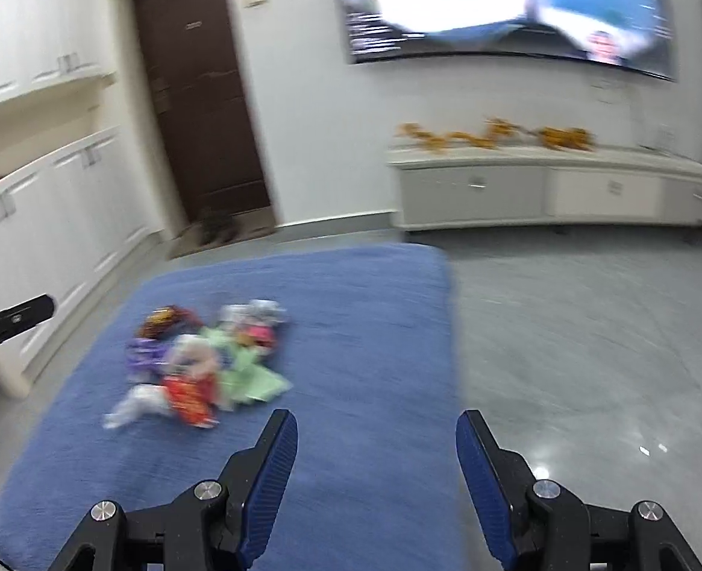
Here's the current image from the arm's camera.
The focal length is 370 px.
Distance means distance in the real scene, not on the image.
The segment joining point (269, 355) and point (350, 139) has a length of 139.9 centimetres.
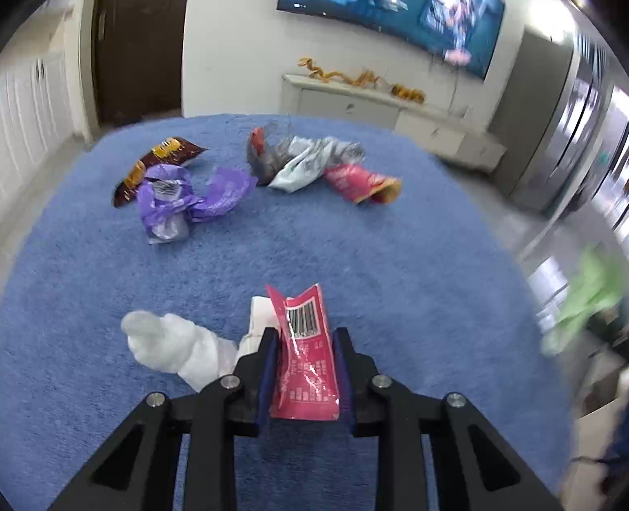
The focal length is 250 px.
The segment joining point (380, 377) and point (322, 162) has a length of 20.5 centimetres.
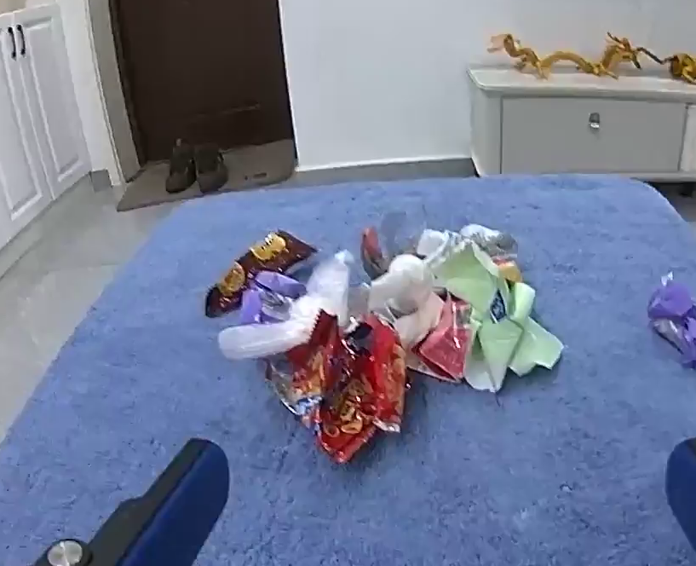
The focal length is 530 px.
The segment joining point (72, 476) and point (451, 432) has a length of 25.2 centimetres.
